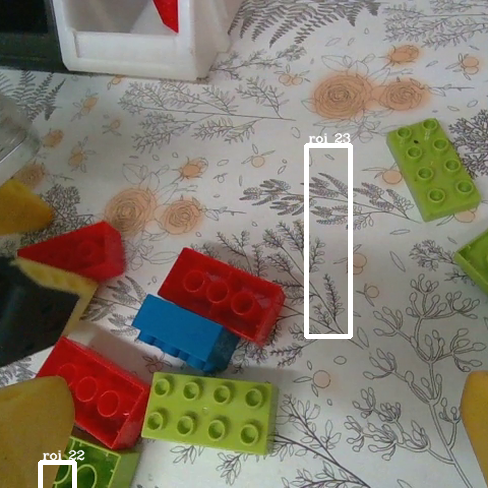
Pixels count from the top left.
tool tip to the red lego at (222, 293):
5 inches
